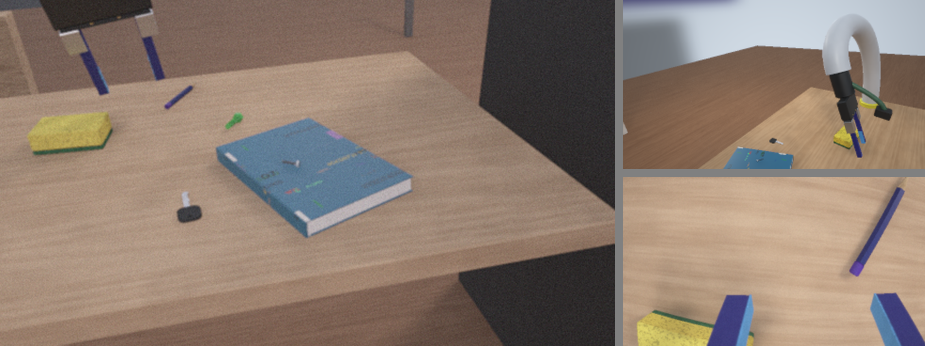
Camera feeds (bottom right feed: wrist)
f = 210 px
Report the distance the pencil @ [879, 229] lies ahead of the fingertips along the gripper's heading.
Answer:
Approx. 0.059 metres.
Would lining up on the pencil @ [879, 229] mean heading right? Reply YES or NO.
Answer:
YES.
